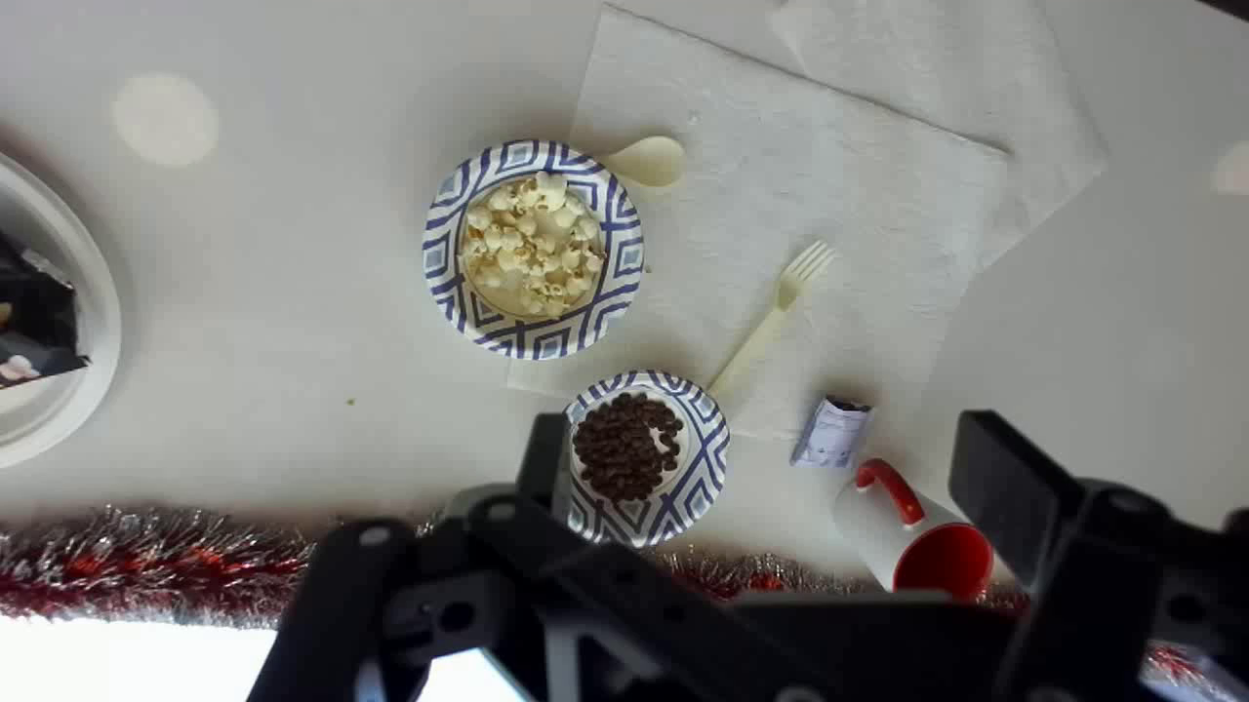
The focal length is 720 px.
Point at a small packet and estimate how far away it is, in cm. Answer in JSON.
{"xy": [832, 431], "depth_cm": 60.5}
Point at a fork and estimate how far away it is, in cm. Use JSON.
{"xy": [771, 317], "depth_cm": 57.8}
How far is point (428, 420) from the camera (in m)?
0.55
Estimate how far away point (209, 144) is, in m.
0.46
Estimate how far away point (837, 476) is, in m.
0.64
